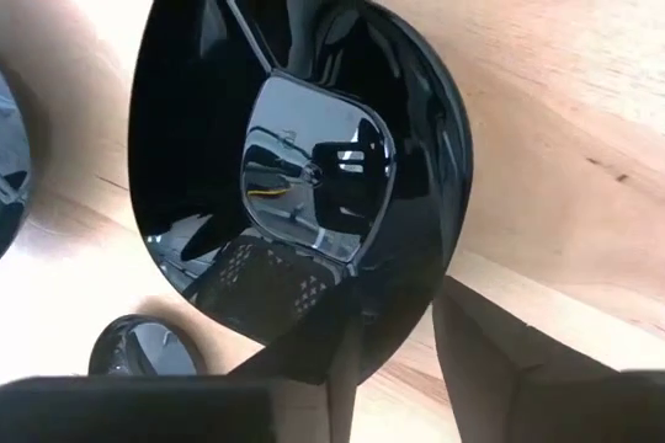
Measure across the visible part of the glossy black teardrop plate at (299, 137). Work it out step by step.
True size ≈ 8.8 cm
Opposite edges: (131, 188), (469, 188)
Apparent size = 469 - 131 = 338 px
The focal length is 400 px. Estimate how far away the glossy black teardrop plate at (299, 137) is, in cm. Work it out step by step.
Distance from the camera = focal length * true size / apparent size = 400 * 8.8 / 338 = 10.4 cm
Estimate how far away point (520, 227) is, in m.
0.11
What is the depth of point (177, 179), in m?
0.11
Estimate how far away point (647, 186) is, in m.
0.10
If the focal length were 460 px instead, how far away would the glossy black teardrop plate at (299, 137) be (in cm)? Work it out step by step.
Distance from the camera = focal length * true size / apparent size = 460 * 8.8 / 338 = 12.0 cm
